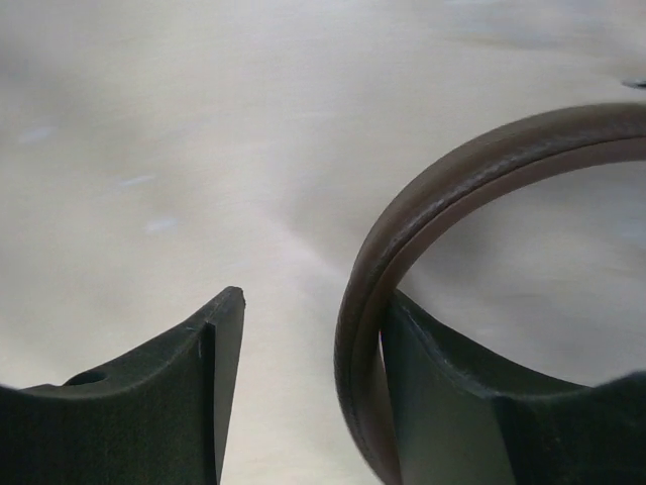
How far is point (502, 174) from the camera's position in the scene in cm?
10.3

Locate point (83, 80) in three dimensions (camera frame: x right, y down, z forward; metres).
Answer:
(-0.100, -0.067, 0.180)

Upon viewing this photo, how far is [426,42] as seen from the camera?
0.465 feet

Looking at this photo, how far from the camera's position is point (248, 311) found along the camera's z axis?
20.2cm

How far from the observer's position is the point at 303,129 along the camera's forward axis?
163mm

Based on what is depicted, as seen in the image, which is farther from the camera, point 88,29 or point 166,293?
point 166,293

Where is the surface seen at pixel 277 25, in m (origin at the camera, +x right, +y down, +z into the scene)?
(-0.016, -0.075, 0.152)

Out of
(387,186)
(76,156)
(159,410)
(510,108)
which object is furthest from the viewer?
(76,156)

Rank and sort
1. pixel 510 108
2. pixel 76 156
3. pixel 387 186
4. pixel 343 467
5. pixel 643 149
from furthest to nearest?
1. pixel 343 467
2. pixel 76 156
3. pixel 387 186
4. pixel 510 108
5. pixel 643 149

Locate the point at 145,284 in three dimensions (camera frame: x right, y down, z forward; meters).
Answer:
(-0.087, 0.021, 0.213)

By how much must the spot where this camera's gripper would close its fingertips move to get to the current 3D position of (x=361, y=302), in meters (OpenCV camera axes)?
(0.015, -0.001, -0.029)

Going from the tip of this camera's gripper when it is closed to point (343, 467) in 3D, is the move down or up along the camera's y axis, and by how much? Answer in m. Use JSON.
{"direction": "down", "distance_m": 0.098}

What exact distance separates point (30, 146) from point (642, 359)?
0.27 meters

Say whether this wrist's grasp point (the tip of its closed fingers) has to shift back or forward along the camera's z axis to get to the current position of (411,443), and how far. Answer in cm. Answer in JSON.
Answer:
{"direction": "back", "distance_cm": 4.8}

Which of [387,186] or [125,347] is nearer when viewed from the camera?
[387,186]

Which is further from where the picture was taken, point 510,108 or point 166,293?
point 166,293

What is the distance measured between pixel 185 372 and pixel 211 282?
122 millimetres

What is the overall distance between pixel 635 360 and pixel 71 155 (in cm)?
24.7

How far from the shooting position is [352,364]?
0.12 m

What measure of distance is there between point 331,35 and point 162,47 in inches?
2.63

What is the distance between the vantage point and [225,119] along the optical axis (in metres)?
0.17

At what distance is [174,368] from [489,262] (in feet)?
0.40

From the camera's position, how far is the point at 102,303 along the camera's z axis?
226mm

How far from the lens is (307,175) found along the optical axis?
16.9 cm

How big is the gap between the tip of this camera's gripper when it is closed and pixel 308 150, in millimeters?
55

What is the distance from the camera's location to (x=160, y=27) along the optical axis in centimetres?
16.3
